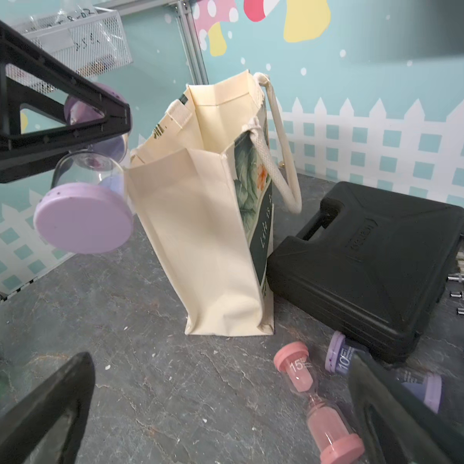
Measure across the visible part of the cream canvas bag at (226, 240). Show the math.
Actual size ≈ 38.2 cm
Opposite edges: (187, 86), (250, 335)
Size in the image = √((250 - 187)² + (335 - 86)²) = 257 px
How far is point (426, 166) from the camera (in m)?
0.48
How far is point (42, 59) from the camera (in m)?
0.13
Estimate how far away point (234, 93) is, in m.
0.43
